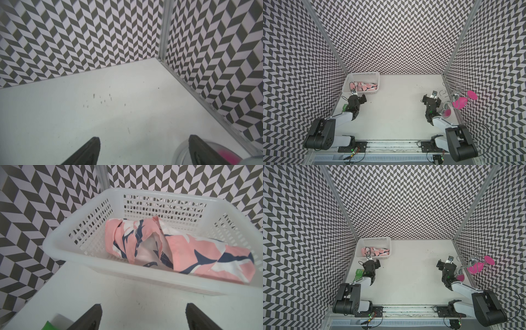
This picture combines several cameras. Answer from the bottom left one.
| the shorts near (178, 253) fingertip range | 9.8 cm |
